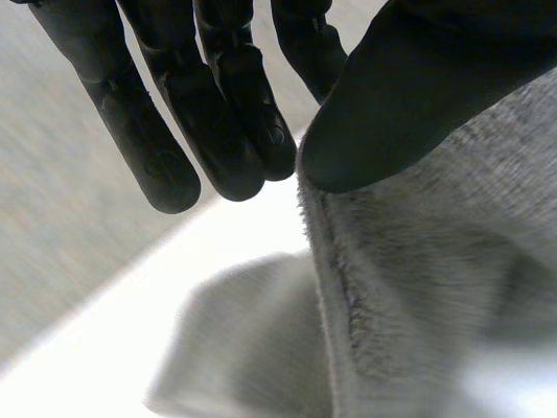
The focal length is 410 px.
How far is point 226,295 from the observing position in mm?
298

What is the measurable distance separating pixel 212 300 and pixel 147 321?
0.474ft

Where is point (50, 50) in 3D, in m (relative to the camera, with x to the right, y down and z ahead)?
(-0.284, -0.198, 0.509)

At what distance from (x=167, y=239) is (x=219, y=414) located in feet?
1.33

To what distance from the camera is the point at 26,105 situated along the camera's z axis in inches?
20.01

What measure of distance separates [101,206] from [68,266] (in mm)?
93

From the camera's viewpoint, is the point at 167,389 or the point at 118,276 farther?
the point at 118,276

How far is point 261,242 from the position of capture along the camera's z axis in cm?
40.9

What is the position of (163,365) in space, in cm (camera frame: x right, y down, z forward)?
(-8.0, 11.0, 28.8)

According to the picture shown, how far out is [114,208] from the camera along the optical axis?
570 mm

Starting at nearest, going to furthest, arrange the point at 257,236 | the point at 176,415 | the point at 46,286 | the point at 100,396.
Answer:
the point at 176,415
the point at 100,396
the point at 257,236
the point at 46,286

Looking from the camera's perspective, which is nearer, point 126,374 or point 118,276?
point 126,374

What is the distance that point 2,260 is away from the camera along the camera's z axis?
20.69 inches

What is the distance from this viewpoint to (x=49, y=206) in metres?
0.54

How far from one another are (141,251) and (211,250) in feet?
0.57

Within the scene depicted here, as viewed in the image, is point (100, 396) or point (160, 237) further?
point (160, 237)

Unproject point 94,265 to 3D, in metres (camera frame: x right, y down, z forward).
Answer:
(-0.256, 0.079, 0.572)

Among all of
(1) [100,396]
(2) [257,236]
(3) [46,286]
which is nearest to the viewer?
(1) [100,396]

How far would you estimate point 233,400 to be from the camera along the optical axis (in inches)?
8.40

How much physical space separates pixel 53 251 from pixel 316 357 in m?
0.47

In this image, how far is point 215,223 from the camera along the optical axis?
53.8 cm

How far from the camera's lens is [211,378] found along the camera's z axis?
0.764 ft

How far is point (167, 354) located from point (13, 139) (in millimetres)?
383
